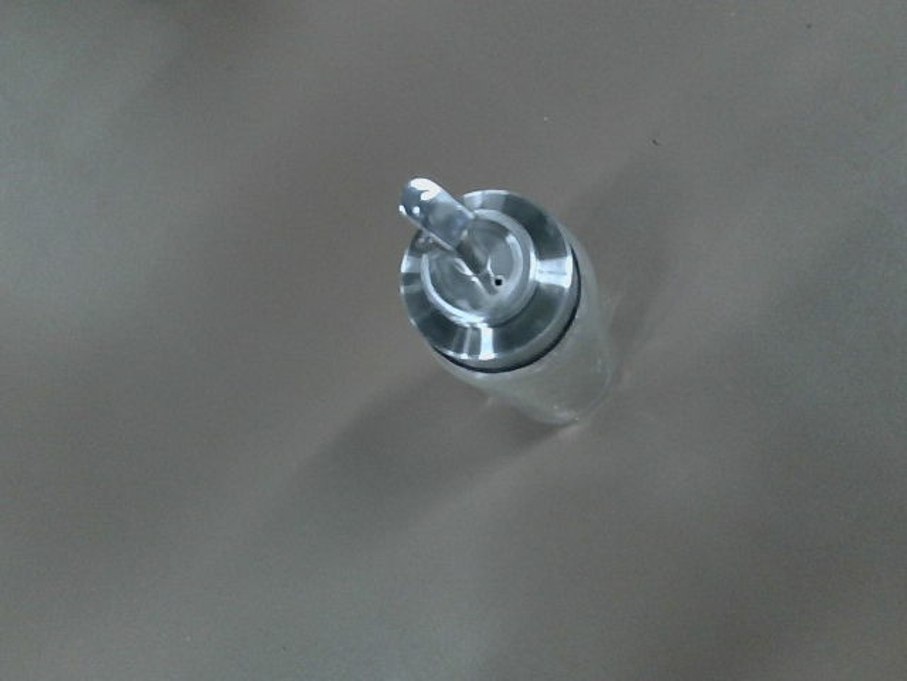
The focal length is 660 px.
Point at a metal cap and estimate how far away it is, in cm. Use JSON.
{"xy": [489, 277], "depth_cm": 18.0}
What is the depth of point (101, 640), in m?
0.392
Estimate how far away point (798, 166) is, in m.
0.327
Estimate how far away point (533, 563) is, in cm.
33.1
